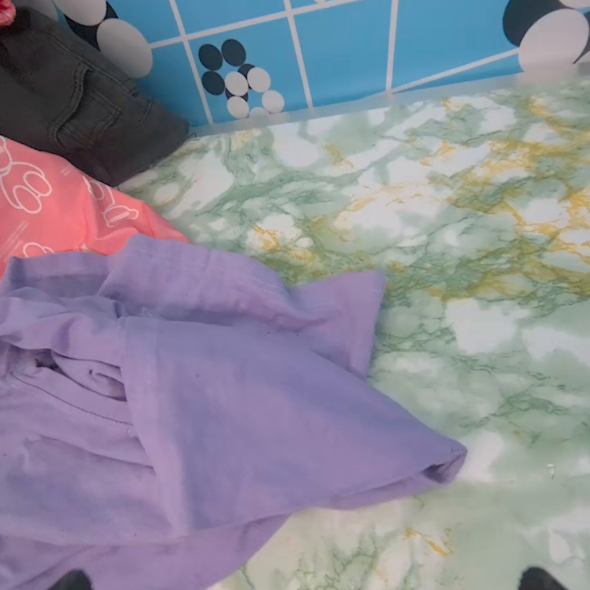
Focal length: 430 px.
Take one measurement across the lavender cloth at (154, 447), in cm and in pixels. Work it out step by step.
True size ≈ 27.9 cm
Edges: (63, 254), (218, 581)
Size in the image = √((218 − 63)² + (581 − 254)²) = 362 px
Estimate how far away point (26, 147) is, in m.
0.382
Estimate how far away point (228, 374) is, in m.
0.281
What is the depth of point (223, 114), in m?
0.492
